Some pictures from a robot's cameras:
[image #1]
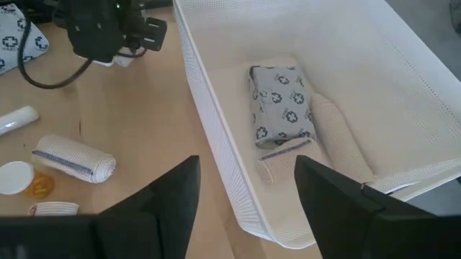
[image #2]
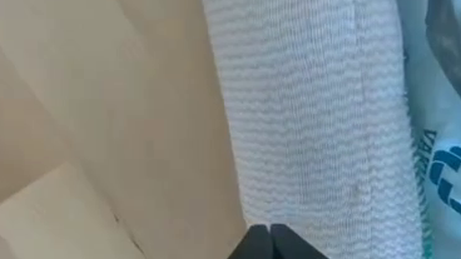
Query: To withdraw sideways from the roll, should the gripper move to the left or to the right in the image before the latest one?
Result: right
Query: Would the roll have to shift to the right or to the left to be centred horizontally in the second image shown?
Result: left
